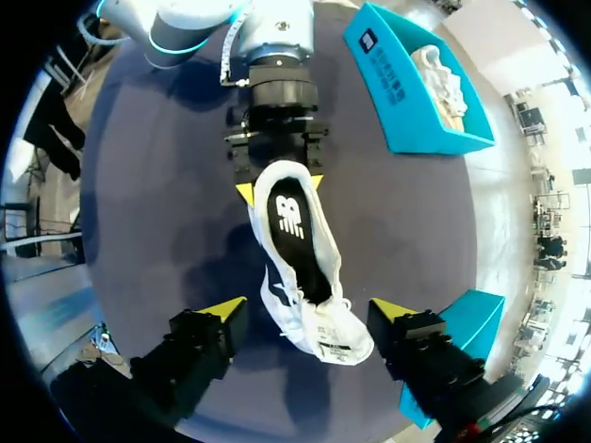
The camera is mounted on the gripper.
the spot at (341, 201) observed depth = 32.3 cm.
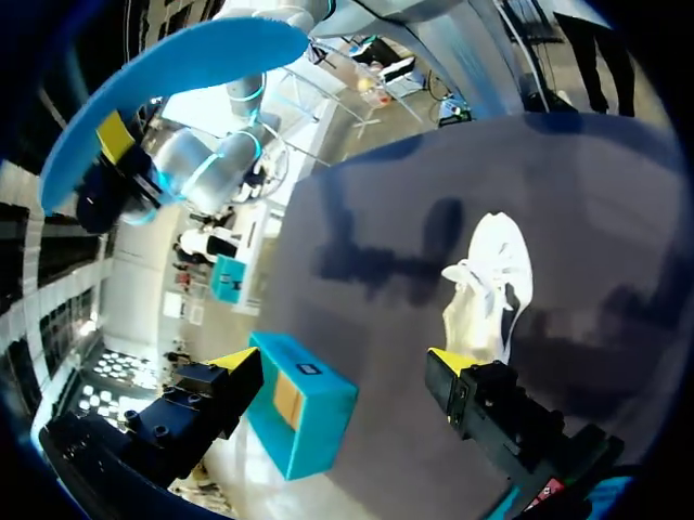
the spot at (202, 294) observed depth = 645.4 cm.
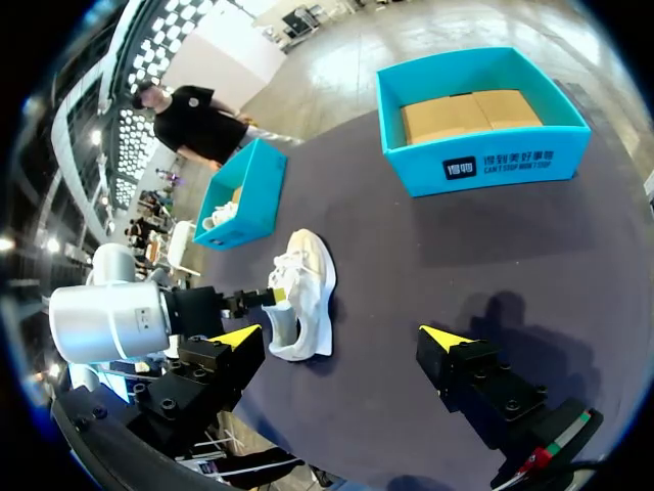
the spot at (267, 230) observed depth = 60.7 cm.
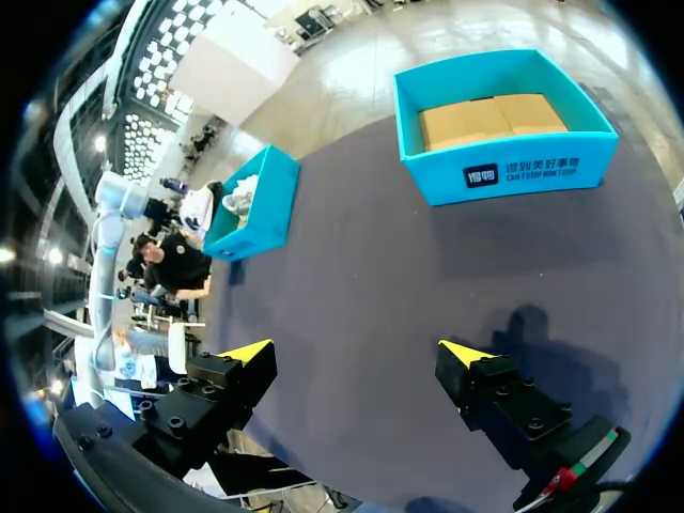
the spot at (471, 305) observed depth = 32.1 cm.
